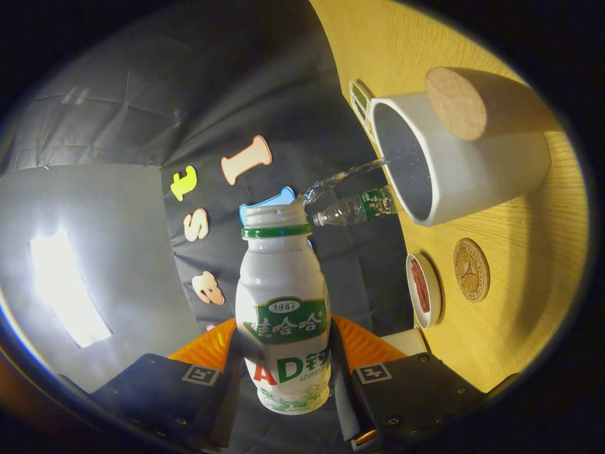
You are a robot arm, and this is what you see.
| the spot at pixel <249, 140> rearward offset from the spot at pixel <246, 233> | 80.4 cm |
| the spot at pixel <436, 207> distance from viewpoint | 7.5 cm |
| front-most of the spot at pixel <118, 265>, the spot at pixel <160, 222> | the spot at pixel <118, 265> |
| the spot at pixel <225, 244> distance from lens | 98.2 cm |
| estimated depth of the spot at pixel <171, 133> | 100.8 cm |
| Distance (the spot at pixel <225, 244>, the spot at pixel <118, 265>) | 88.5 cm |
